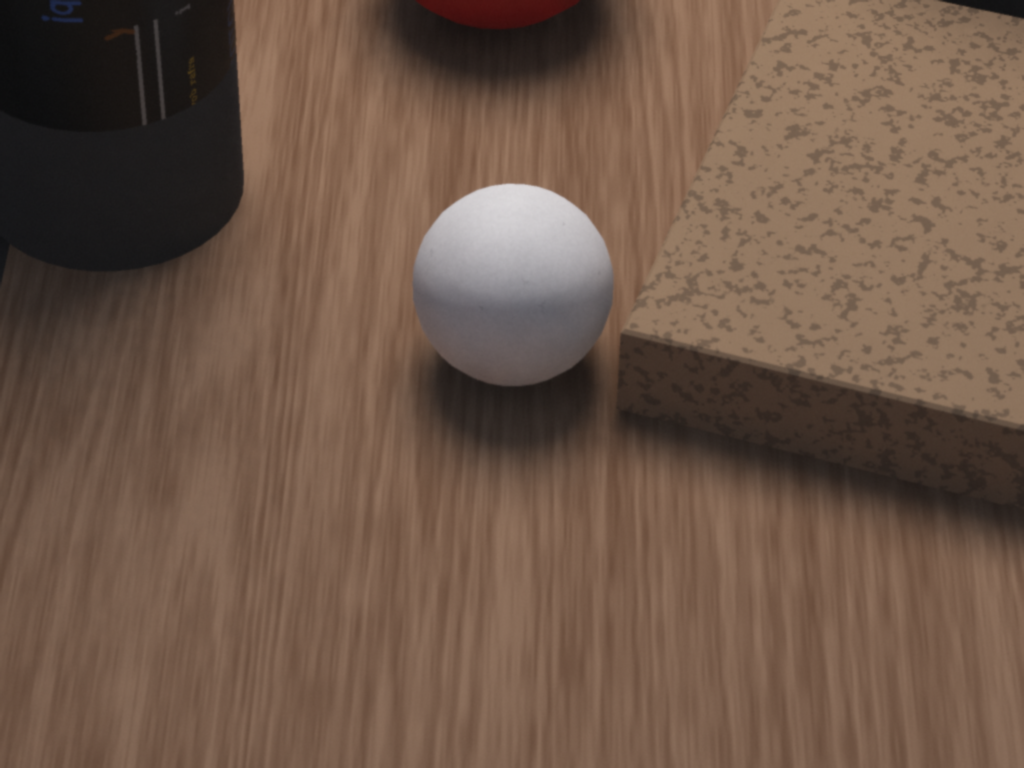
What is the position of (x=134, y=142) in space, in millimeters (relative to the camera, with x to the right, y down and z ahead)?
(-82, -52, 653)

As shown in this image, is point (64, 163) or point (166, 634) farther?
point (64, 163)

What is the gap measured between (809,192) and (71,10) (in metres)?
0.165

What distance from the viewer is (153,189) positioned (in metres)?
0.663

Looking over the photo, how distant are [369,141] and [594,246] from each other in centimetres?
9.8

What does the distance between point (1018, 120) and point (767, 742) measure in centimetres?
17.7

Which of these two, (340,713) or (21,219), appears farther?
(21,219)

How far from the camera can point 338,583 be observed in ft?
1.996

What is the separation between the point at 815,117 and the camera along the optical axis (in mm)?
682

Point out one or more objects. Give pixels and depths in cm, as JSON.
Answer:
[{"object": "ball", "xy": [513, 285], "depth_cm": 62.1}]

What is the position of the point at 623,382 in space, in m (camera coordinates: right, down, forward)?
(0.024, 0.000, 0.639)

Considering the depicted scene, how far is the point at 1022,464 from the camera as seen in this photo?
0.617 m

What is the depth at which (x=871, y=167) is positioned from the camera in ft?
2.196

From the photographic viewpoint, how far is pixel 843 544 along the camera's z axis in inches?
24.35

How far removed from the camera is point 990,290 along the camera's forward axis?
2.101 feet

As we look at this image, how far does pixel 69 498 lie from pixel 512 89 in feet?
0.545

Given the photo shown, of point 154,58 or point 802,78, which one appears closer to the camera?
point 154,58

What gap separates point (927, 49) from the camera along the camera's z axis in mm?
701
